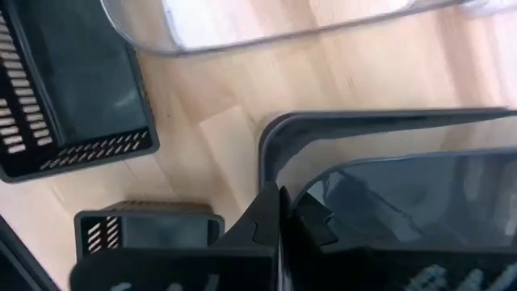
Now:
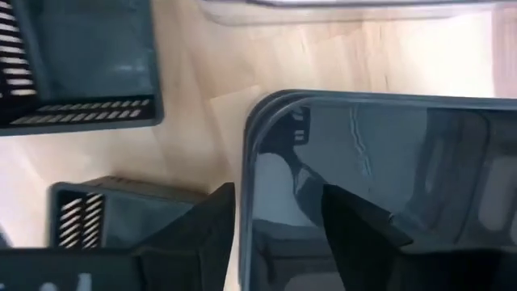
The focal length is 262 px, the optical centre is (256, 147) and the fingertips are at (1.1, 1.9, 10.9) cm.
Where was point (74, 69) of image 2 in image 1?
[82, 116]
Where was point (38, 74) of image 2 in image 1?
[53, 125]
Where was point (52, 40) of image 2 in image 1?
[61, 95]
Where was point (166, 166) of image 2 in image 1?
[170, 187]
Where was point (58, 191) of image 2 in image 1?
[81, 219]
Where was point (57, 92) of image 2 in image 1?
[70, 137]
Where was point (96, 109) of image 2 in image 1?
[104, 146]
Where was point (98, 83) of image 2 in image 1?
[103, 123]
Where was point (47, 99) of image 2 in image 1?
[63, 143]
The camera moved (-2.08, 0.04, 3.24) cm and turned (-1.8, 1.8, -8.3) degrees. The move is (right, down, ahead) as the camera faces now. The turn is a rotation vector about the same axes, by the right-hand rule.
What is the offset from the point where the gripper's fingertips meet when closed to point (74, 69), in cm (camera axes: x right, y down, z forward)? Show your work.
Match in image 1: (82, 116)
Lens distortion: small
Without the rotation = (82, 116) rotated by (1.8, -1.8, 8.3) degrees = (76, 81)
Parallax in y = 81 - 69 = 12 px
Pixels from centre = 81 - 147 = -66 px
Depth = (focal length * move down - pixels from centre * move ahead) / parallax = (262 * 0.04 - (-66) * 3.24) / 12 = (10.48 - (-213.84)) / 12 = 224.32 / 12 = 18.7 cm
Right of the camera = (x - centre x) * depth / focal length = (74 - 256) * 18.7 / 262 = -13.0 cm
Down from the camera = (y - centre y) * depth / focal length = (69 - 147) * 18.7 / 262 = -5.6 cm
Offset = (right, down, depth) - fingertips = (-13.0, -5.6, 18.7) - (1.1, 1.9, 10.9) = (-14.1, -7.5, 7.8) cm
Is that point where the fingertips would close? no
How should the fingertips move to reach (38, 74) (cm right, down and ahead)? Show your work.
Match in image 1: (53, 125)
Lens distortion: small, but the point shifts too little to triangulate reliably
Depth by eye ~ 19.1 cm
Right of the camera ~ -16.1 cm
Down from the camera ~ -5.4 cm
Offset = (right, down, depth) - fingertips = (-16.1, -5.4, 19.1) - (1.1, 1.9, 10.9) = (-17.2, -7.3, 8.2) cm
Is that point where the fingertips would close? no
